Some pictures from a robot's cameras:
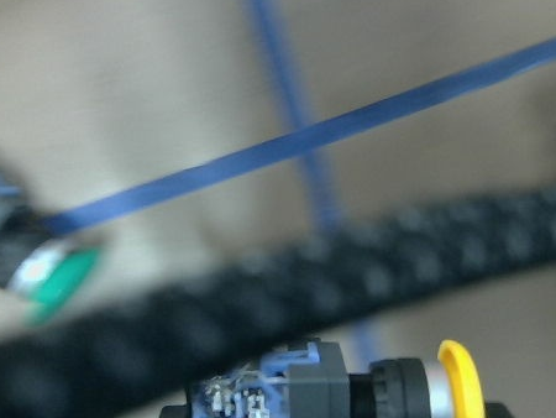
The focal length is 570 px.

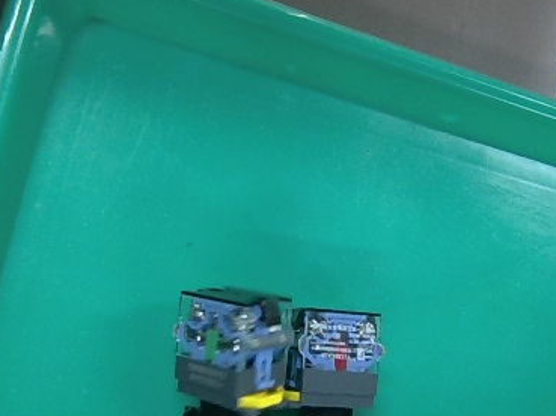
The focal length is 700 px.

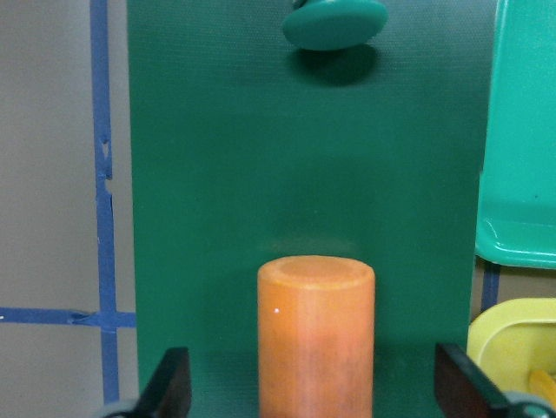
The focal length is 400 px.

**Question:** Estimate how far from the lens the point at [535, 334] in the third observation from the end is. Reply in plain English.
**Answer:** The z-distance from the camera to the point at [535, 334] in the third observation from the end is 10.3 in.

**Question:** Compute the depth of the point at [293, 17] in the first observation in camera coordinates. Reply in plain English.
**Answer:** Looking through the camera, the point at [293, 17] in the first observation is about 10.4 in away.

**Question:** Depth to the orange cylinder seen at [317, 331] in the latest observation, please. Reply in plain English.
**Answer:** The picture puts the orange cylinder seen at [317, 331] in the latest observation at a depth of 5.5 in.

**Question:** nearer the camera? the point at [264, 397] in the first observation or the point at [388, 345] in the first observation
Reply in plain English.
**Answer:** In the depth comparison of the point at [264, 397] in the first observation and the point at [388, 345] in the first observation, the closer one is the point at [264, 397] in the first observation.

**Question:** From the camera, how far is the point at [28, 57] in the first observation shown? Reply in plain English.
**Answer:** The distance between the lens and the point at [28, 57] in the first observation shown is 10.3 in.

